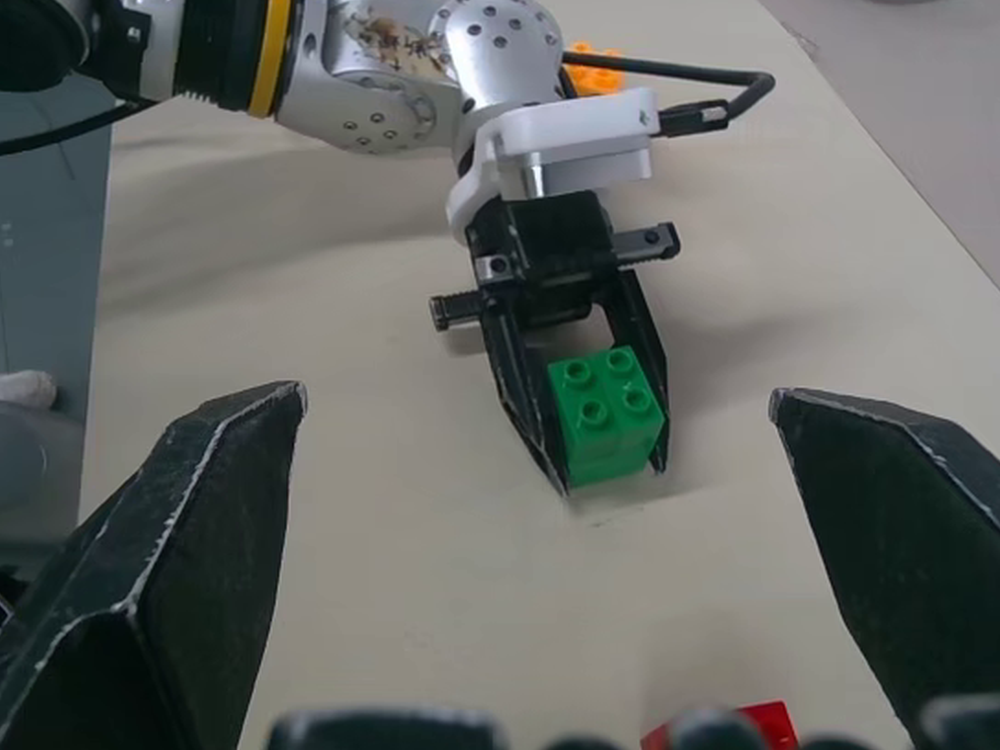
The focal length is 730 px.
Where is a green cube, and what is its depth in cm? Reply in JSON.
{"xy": [609, 409], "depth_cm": 23.4}
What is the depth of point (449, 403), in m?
0.272
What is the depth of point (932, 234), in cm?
34.2
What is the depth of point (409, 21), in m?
0.285
